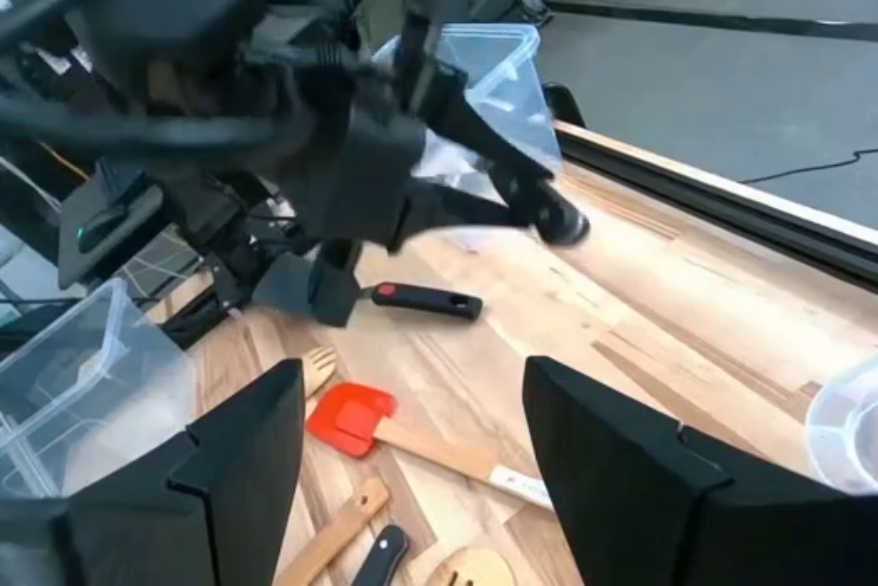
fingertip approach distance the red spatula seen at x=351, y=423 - 32.2 cm
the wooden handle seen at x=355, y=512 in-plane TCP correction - Left: 2.3 cm, then down: 26.7 cm
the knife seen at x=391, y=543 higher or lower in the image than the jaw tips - Lower
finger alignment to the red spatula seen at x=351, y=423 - Left: 2.8 cm, then down: 23.7 cm
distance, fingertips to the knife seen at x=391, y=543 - 32.7 cm
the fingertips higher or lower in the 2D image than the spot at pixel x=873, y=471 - Higher
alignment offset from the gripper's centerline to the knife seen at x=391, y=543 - Right: 0.4 cm, then down: 25.6 cm
